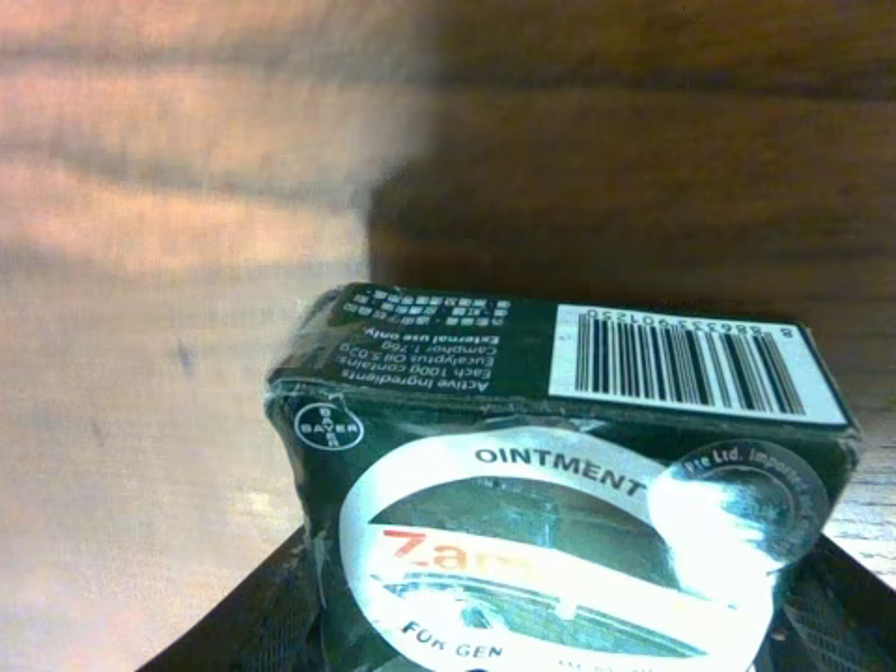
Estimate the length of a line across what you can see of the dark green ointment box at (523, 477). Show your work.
Physical size ~ 5.5 cm
Opposite edges: (295, 477), (848, 477)
Size in the image = 848 - 295 = 553 px
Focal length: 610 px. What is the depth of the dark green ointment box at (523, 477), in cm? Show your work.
Depth = focal length * physical size / size in the image = 610 * 5.5 / 553 = 6.1 cm
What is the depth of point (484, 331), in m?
0.068
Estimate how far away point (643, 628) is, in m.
0.068
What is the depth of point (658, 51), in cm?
6.7
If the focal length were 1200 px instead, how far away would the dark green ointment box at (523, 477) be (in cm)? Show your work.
Depth = focal length * physical size / size in the image = 1200 * 5.5 / 553 = 11.9 cm
